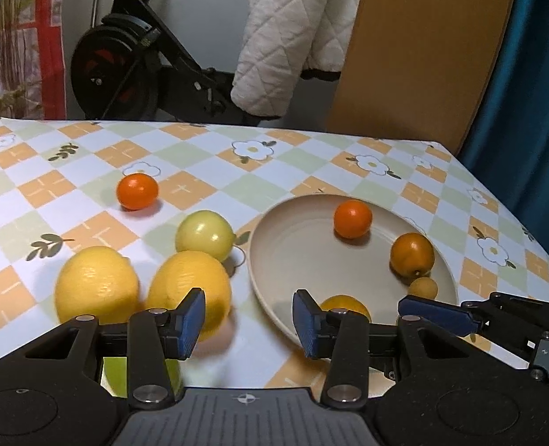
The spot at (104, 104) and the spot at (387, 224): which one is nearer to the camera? the spot at (387, 224)
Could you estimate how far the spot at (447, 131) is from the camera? 64.0 cm
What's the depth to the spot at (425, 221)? 38.7 cm
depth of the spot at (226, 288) 21.0 cm
